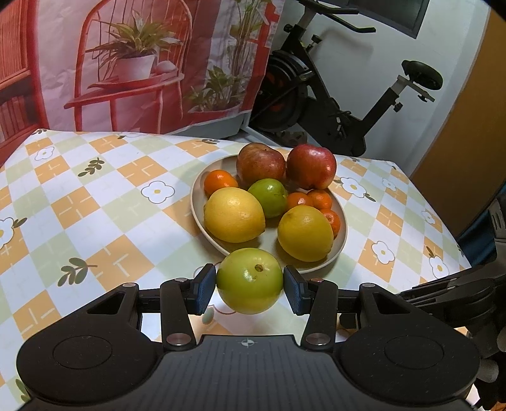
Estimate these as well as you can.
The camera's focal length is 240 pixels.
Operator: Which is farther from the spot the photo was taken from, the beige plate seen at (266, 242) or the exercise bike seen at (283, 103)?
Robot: The exercise bike.
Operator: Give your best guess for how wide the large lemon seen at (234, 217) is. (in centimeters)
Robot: 5.8 cm.
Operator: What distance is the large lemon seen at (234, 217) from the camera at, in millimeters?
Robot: 222 mm.
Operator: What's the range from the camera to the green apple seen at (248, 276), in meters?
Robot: 0.139 m.
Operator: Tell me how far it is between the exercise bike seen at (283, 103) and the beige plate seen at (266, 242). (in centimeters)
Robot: 114.2 cm.
